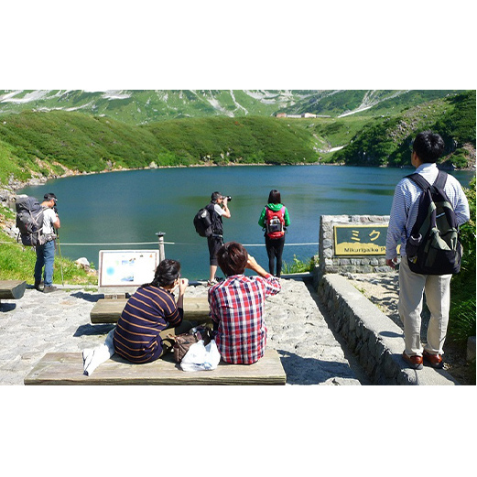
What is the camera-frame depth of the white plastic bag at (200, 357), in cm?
337.7
